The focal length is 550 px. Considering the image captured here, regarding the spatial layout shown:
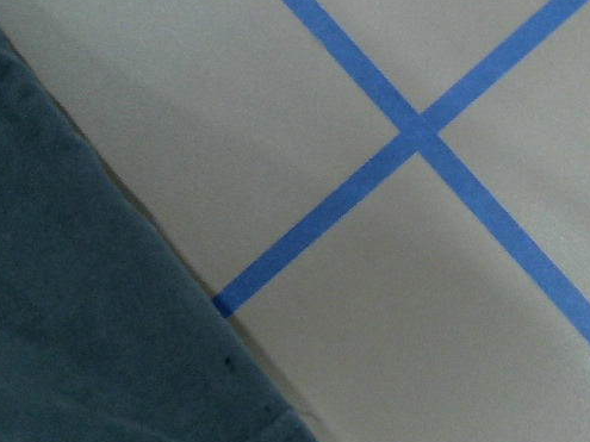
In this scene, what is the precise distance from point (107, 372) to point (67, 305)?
0.031 meters

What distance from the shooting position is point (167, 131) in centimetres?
22.9

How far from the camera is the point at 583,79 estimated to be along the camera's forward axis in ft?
0.699

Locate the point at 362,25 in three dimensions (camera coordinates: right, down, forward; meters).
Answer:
(0.027, -0.079, 0.221)

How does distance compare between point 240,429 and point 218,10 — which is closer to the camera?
point 240,429

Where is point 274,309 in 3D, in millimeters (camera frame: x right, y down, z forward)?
(-8, 36, 224)

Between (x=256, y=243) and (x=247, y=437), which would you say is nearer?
(x=247, y=437)

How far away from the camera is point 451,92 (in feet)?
0.714

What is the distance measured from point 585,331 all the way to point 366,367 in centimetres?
8.5

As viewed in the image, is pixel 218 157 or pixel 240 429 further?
pixel 218 157

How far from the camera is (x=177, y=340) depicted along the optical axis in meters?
0.209

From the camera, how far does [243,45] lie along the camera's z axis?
0.741ft

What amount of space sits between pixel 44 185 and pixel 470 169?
16.9 cm

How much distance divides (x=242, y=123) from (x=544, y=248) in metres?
0.129

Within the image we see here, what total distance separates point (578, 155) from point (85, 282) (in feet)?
0.649

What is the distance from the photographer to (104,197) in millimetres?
219

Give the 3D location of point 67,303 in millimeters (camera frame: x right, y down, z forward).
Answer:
(-89, 32, 217)

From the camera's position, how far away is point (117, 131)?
23.1 centimetres

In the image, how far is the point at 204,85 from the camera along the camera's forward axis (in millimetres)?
227

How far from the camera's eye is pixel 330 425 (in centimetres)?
22.2

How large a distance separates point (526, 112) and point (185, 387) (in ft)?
0.550
